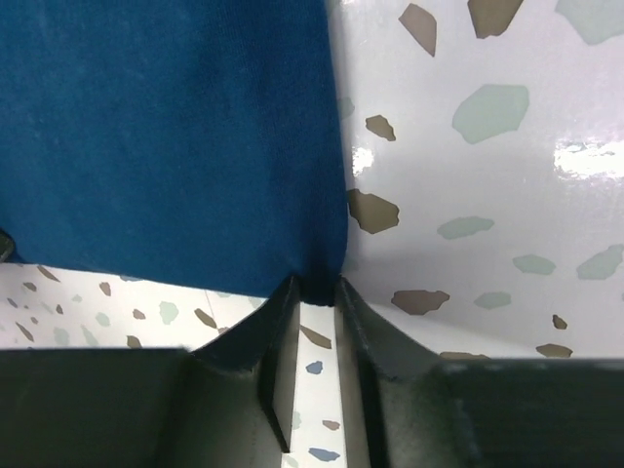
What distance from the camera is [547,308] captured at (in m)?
0.123

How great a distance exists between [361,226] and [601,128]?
0.073 m

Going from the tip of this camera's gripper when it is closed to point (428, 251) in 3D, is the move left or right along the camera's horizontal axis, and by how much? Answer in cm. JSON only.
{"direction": "right", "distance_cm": 3.8}

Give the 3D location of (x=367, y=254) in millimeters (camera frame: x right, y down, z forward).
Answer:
(17, 5, 140)

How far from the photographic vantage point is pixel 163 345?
0.738 feet

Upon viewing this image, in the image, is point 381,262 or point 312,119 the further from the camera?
point 381,262

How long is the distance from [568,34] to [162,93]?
4.68 inches

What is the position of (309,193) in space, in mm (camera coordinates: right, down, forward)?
(-3, -16, 129)

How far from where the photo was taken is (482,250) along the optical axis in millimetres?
122

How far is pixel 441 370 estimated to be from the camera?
3.3 centimetres

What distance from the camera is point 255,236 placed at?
0.479 ft

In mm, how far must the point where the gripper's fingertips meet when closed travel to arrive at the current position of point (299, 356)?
50

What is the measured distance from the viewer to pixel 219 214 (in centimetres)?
14.7

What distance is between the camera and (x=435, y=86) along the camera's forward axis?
4.13 inches

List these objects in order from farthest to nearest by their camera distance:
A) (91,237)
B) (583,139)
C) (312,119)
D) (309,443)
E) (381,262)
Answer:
1. (309,443)
2. (91,237)
3. (381,262)
4. (312,119)
5. (583,139)

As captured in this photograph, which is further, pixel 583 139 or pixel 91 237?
pixel 91 237

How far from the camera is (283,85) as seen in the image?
0.114m

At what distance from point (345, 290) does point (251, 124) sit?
0.201ft

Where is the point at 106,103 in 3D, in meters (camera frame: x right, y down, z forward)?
(-0.080, -0.051, 0.142)

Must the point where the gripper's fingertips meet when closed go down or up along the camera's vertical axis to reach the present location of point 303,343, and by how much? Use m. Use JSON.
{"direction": "down", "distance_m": 0.030}

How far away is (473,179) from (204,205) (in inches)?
3.80

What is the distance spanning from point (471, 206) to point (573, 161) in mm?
29

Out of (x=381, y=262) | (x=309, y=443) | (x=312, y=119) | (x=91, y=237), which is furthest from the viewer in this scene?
(x=309, y=443)

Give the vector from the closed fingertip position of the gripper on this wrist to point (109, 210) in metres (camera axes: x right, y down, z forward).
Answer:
(-0.093, -0.031, 0.021)

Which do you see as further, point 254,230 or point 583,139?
point 254,230

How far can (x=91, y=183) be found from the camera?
0.547 ft

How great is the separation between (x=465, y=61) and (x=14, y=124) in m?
0.187
